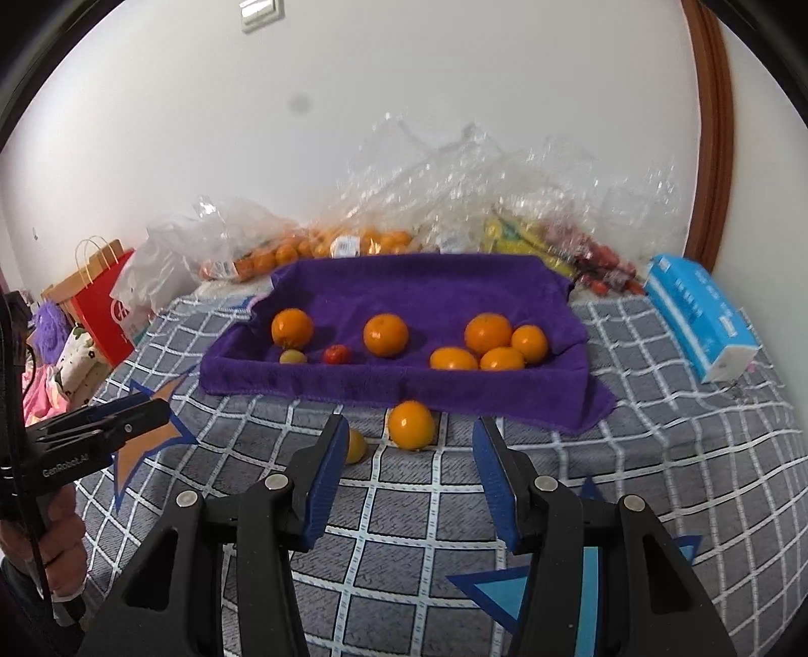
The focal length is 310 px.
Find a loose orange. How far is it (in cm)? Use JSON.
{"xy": [410, 424], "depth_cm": 20.5}
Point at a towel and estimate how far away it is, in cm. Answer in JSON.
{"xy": [404, 389], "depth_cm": 23.2}
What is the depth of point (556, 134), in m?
0.37
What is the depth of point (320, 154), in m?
0.45
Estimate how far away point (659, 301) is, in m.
0.28
